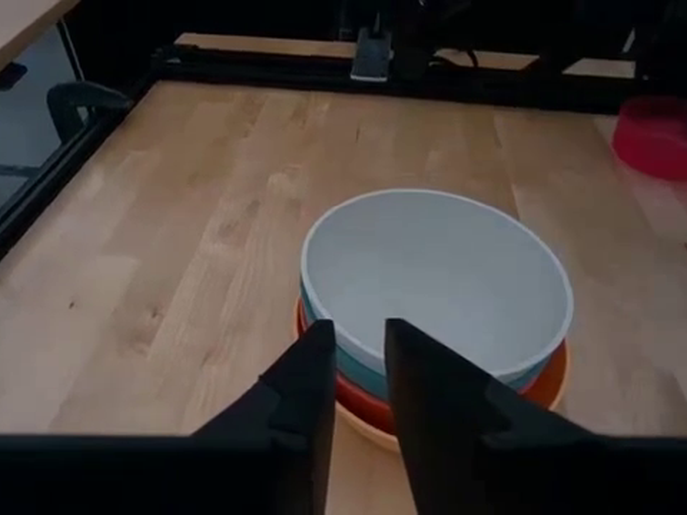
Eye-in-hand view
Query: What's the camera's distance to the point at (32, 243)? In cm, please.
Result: 42.0 cm
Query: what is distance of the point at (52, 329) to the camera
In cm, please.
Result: 35.4 cm
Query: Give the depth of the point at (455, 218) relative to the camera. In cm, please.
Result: 31.9 cm
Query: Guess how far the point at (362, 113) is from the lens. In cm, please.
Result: 62.4 cm
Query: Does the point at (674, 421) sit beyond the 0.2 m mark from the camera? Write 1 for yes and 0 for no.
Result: 1
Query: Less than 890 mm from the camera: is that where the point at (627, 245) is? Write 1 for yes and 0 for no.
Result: 1
